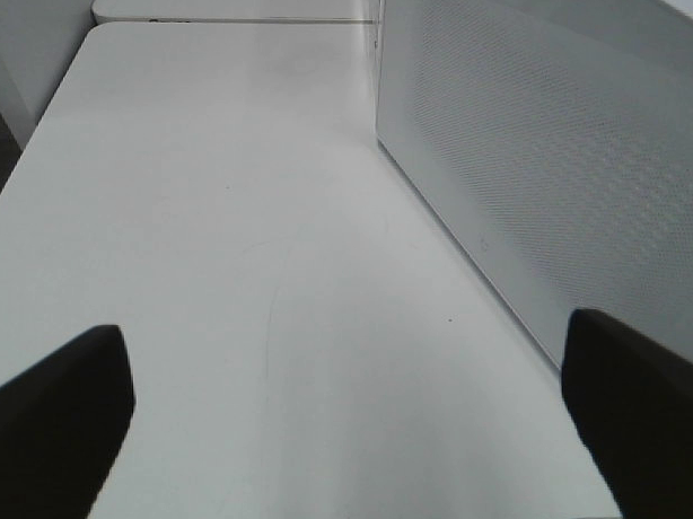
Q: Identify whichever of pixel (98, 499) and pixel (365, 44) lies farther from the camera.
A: pixel (365, 44)
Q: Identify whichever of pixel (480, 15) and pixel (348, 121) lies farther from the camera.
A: pixel (348, 121)
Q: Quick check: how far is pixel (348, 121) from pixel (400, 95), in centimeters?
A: 11.2 cm
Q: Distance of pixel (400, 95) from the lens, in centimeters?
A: 46.0 cm
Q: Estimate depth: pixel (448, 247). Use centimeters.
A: 46.4 cm
